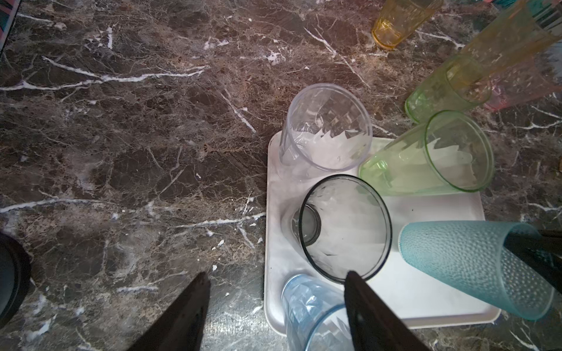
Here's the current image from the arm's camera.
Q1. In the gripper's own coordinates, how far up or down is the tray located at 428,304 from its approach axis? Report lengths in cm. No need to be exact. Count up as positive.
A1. -22

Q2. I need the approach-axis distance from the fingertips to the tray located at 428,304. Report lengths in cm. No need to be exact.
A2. 12

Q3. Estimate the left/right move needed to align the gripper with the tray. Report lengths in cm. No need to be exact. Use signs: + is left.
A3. -24

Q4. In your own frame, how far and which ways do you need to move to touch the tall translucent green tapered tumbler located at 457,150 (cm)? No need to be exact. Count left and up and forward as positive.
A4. (-21, +1, +15)

